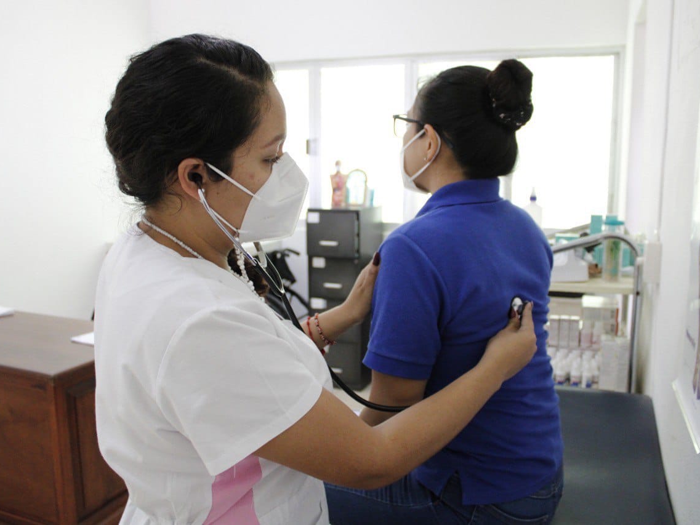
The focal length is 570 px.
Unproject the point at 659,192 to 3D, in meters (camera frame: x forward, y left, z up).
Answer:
(1.81, -0.98, 0.22)

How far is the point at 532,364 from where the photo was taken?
3.52 ft

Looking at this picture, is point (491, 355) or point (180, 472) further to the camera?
point (491, 355)

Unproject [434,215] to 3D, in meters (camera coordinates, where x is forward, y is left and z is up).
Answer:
(1.04, -0.16, 0.09)

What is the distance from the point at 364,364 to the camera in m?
1.01

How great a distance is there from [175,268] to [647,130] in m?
2.21

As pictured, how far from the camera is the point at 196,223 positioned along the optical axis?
819 millimetres

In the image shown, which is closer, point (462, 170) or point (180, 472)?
point (180, 472)

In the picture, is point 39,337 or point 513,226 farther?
point 39,337

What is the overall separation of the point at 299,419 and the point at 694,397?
795 mm

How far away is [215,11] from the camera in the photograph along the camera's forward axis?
4396mm

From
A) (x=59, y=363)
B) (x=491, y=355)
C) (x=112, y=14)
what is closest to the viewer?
(x=491, y=355)

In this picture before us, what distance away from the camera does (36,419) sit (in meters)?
1.69

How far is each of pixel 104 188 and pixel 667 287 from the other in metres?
3.25

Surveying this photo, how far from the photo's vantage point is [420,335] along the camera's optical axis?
973 millimetres

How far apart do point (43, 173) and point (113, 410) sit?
10.6 ft

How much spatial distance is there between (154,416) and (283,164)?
40cm

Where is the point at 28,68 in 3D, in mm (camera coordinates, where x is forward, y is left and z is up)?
(3362, 1893, 1146)

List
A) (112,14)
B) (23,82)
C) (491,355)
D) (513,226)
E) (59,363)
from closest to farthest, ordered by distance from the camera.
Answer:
(491,355) → (513,226) → (59,363) → (23,82) → (112,14)

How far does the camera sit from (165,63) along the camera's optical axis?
0.73 meters

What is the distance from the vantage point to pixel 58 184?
141 inches

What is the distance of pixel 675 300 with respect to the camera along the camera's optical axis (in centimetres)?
140

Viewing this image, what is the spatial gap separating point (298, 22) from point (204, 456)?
4057mm
